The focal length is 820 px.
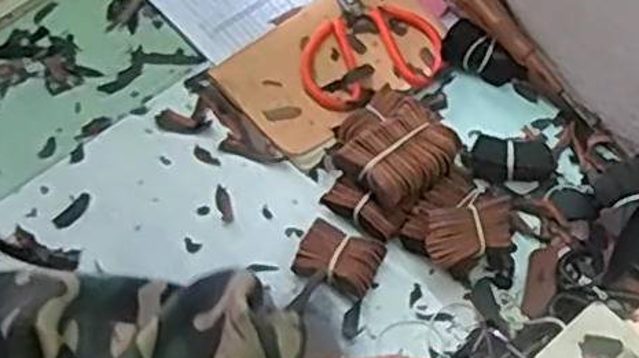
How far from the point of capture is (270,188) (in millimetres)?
734

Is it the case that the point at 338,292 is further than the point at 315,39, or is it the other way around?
the point at 315,39

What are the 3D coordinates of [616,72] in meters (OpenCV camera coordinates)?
(0.250, -0.092, 0.664)

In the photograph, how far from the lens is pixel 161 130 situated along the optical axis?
775 mm

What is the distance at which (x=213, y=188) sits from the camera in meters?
0.743

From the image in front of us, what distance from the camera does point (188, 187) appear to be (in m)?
0.745

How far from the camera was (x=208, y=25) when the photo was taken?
83.0 cm

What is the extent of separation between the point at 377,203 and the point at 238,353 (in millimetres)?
322

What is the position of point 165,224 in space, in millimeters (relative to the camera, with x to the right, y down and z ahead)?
(-127, 39, 730)

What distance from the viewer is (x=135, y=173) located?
0.754 m

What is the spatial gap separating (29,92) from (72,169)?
10.3cm

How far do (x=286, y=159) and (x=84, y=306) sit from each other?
0.357 m

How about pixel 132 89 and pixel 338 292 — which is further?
pixel 132 89

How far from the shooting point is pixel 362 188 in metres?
0.689

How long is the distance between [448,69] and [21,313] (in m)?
0.482

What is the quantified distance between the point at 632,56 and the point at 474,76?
0.165 meters

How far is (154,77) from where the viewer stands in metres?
0.807

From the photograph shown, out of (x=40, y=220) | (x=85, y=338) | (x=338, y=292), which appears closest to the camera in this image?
(x=85, y=338)

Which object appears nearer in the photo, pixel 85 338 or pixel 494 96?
pixel 85 338

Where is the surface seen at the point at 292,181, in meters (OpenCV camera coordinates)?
(-0.022, 0.003, 0.736)

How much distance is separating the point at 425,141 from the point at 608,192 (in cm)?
16.3

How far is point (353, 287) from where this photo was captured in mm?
663

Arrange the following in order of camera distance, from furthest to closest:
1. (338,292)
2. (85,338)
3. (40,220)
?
(40,220) > (338,292) > (85,338)
